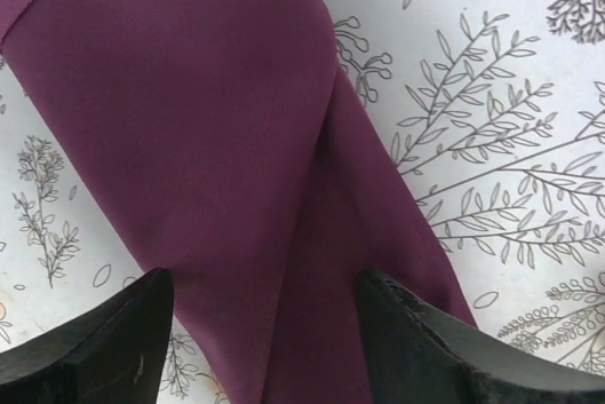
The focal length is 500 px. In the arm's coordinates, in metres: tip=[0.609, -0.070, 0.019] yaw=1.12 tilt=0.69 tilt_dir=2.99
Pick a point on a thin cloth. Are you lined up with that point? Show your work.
Thin cloth: pixel (166, 40)
Spot straight below the gripper: (263, 279)
Offset right in the image ~ -0.027 m
Offset up in the image ~ 0.069 m
Image right, in the arm's axes = (cos(yaw), sin(yaw)) = (cos(1.12), sin(1.12)) = (0.436, 0.900)
Image up, in the arm's axes = (-sin(yaw), cos(yaw)) = (-0.900, 0.436)
Move = offset right * image right + offset up * image up = -0.027 * (0.436, 0.900) + 0.069 * (-0.900, 0.436) = (-0.074, 0.006) m
Goal = tip + move = (0.609, -0.070) + (-0.074, 0.006) = (0.535, -0.064) m
Length of the move = sqrt((-0.074)**2 + 0.006**2) = 0.074 m
Lined up (within 0.02 m)? 0.074 >= 0.02, so no
